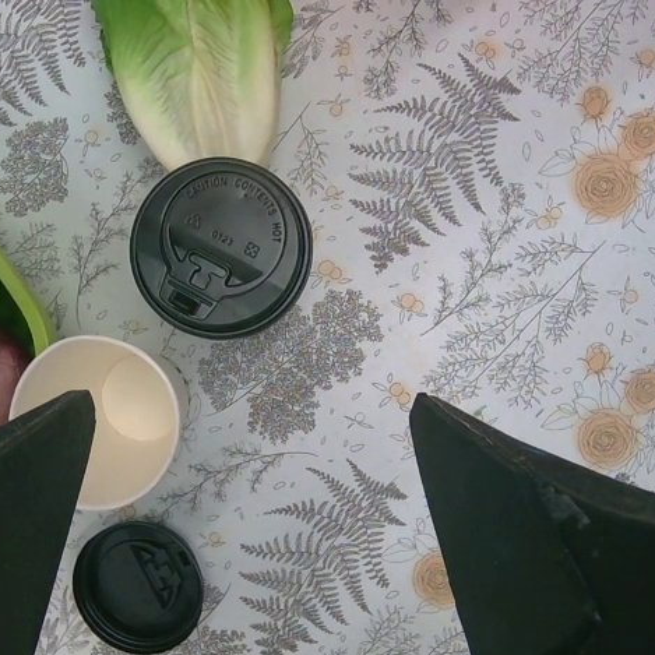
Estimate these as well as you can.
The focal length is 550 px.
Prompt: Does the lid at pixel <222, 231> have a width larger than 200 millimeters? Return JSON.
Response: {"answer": false}

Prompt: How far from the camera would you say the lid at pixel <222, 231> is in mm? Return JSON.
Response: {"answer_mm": 262}

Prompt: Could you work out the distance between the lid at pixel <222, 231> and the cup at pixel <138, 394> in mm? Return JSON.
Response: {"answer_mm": 160}

